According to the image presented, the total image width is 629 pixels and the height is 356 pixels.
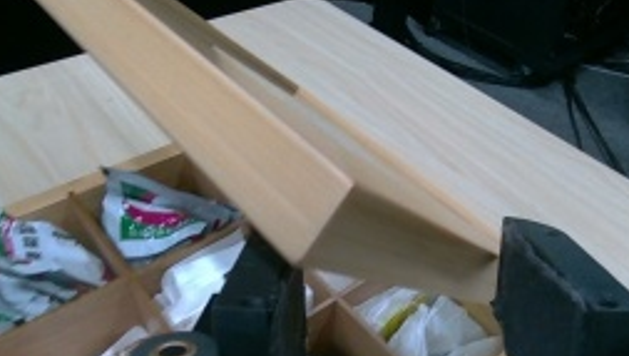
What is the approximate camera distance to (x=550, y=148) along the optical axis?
47.2 cm

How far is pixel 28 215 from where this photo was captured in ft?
0.939

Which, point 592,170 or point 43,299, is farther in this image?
point 592,170

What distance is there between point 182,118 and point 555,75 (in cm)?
188.9

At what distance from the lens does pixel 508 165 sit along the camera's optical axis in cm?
45.1

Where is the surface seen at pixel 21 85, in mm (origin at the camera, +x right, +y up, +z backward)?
(-261, 81, -511)

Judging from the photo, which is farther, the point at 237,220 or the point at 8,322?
the point at 237,220

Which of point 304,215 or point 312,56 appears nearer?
point 304,215

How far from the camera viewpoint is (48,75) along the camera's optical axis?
52.5 centimetres

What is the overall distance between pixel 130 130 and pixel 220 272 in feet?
0.778

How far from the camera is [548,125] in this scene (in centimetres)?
160.0

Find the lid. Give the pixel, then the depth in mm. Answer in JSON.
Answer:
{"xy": [205, 88], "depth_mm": 79}

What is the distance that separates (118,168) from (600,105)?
1756 millimetres

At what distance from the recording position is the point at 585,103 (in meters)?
1.714

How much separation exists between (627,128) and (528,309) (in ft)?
5.936

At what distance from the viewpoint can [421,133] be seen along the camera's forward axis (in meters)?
0.481

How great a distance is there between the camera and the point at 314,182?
0.065 meters

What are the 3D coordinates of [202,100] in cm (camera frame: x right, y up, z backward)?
(-1.6, 1.1, -7.9)
